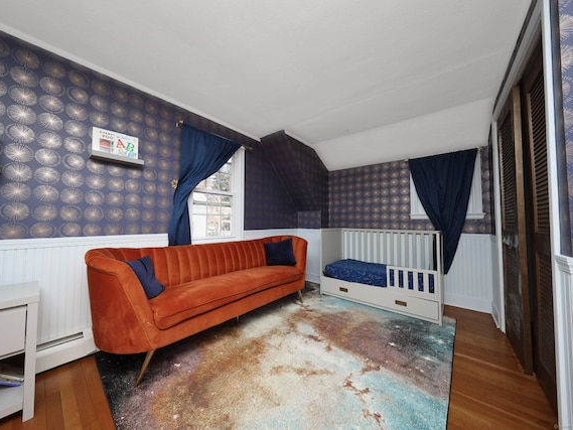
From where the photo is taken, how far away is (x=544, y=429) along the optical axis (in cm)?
118

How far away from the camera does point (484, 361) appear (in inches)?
69.5

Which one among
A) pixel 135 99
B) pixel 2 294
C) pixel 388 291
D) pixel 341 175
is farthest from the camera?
pixel 341 175

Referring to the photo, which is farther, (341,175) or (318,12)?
(341,175)

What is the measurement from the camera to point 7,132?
1489mm

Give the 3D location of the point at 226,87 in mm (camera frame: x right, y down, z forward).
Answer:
(-606, -1270, 2154)

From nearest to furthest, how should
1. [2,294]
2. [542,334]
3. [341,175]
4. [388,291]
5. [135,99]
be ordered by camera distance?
[2,294] < [542,334] < [135,99] < [388,291] < [341,175]

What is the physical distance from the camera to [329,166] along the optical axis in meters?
4.09

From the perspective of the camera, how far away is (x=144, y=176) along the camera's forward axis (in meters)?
2.18

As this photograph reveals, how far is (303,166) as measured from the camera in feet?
11.7

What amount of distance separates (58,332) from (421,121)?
4.19 meters

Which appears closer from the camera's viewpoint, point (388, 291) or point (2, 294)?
point (2, 294)

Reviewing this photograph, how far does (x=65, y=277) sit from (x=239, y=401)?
5.44ft

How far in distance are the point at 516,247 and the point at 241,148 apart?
3.08m

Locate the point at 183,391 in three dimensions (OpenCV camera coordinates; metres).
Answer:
(-0.66, 1.12, 1.37)

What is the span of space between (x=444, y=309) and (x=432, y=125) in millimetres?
2305

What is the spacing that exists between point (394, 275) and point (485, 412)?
58.6 inches

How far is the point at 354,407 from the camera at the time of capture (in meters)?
1.28

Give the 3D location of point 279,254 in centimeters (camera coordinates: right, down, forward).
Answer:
(-11, 53, 297)

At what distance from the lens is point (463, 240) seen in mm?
2935

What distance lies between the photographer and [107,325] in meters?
1.46

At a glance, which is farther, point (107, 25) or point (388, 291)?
point (388, 291)

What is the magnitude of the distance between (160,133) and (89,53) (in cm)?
77
